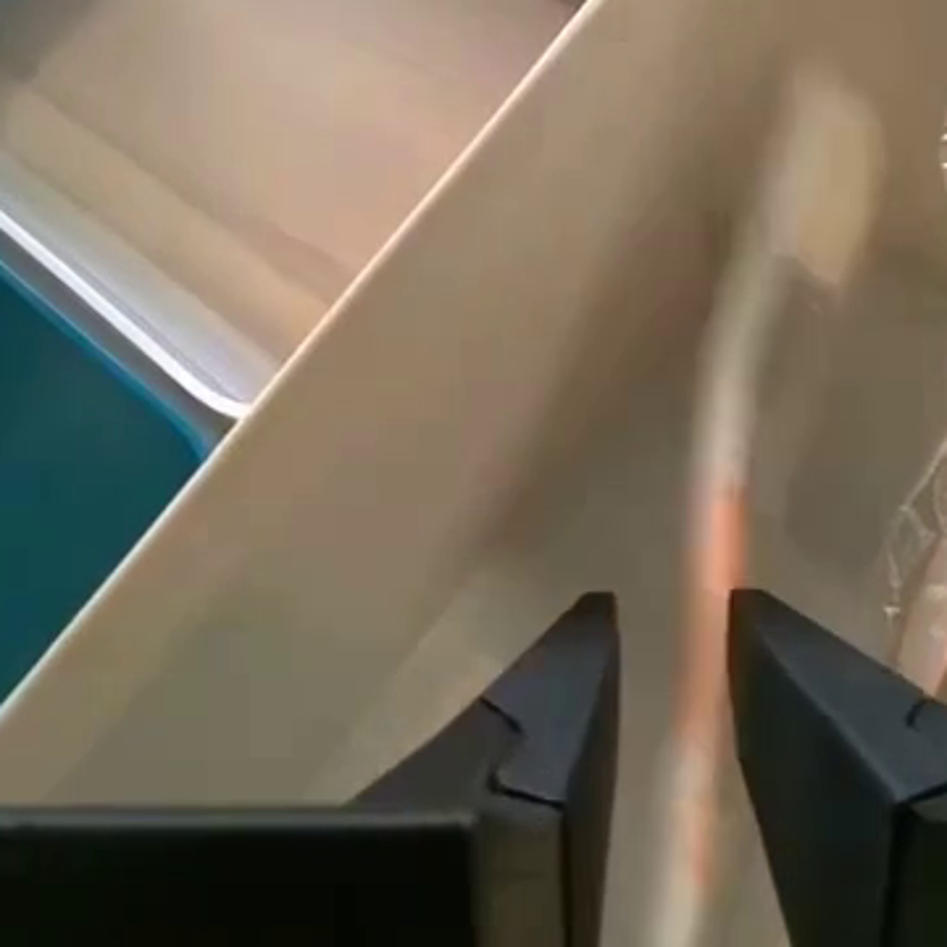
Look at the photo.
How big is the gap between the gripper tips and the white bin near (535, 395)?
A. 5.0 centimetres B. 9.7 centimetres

A.

